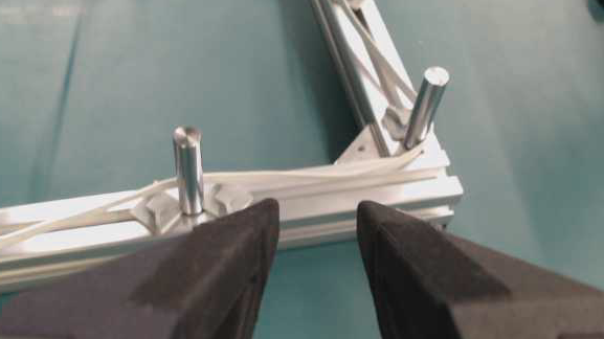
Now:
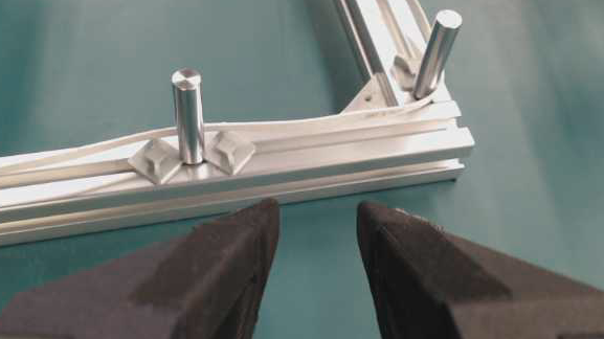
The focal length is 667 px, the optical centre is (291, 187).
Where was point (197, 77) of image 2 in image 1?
[197, 135]
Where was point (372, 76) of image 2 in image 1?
[364, 127]
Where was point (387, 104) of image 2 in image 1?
[379, 153]
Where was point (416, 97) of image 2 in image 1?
[406, 147]
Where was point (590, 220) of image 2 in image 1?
[578, 267]
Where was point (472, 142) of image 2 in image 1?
[462, 191]
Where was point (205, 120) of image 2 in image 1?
[204, 171]
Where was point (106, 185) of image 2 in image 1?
[107, 234]
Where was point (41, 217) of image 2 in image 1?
[42, 265]
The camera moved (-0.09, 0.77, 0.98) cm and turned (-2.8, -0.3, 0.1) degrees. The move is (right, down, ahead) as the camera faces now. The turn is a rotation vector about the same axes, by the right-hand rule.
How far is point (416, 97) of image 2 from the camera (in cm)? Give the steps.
Same point in image 1: (406, 147)
Lens distortion: small
With the camera's turn undone = (406, 147) rotated by (2.8, 0.3, -0.1) degrees = (410, 114)
Disparity in y = 114 - 97 = 17 px
Pixels from centre = 114 - 187 = -73 px
Depth = (focal length * move down - pixels from centre * move ahead) / disparity = (667 * 0.77 - (-73) * 0.98) / 17 = (513.59 - (-71.54)) / 17 = 585.13 / 17 = 34.4 cm
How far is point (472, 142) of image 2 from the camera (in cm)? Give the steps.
Same point in image 1: (462, 191)
Lens distortion: small
With the camera's turn undone = (462, 191) rotated by (2.8, 0.3, -0.1) degrees = (466, 158)
Disparity in y = 158 - 142 = 16 px
Pixels from centre = 158 - 187 = -29 px
Depth = (focal length * move down - pixels from centre * move ahead) / disparity = (667 * 0.77 - (-29) * 0.98) / 16 = (513.59 - (-28.42)) / 16 = 542.01 / 16 = 33.9 cm
